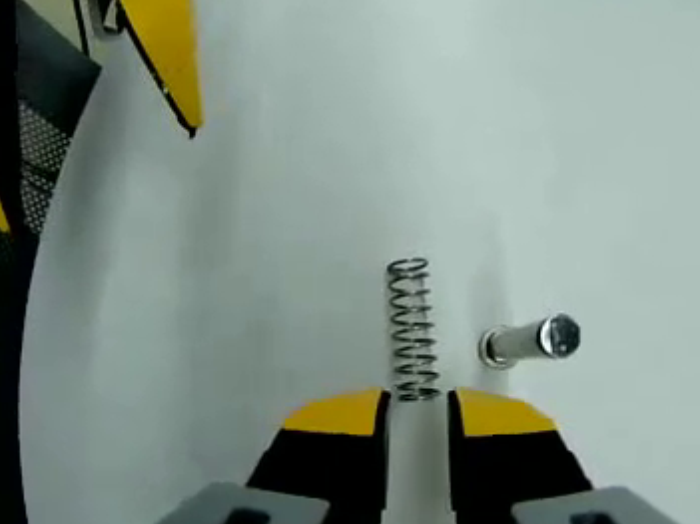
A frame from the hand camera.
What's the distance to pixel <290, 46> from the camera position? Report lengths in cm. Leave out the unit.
19.6
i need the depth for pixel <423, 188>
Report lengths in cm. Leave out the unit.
17.1
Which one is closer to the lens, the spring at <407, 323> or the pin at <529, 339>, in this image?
pin
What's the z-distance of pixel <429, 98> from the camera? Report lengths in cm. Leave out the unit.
18.3
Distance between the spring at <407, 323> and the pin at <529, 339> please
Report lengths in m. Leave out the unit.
0.060
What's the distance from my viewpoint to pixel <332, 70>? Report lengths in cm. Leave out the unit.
19.0
